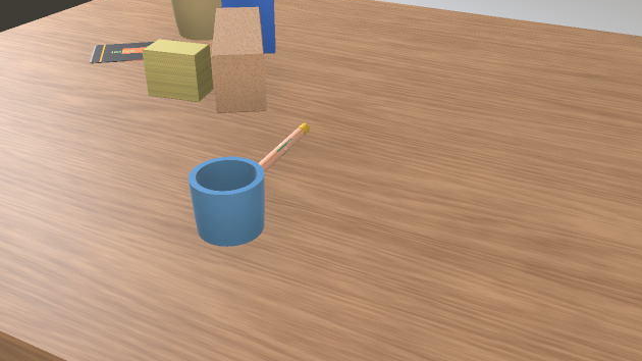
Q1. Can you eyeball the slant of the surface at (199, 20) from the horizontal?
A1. 83°

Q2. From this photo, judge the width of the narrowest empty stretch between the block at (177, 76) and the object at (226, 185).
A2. 0.17m

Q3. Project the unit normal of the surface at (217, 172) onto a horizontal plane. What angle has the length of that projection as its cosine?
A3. 1°

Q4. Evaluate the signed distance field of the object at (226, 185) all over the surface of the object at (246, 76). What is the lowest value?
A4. 0.15m

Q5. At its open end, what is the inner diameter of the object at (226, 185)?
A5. 0.04m

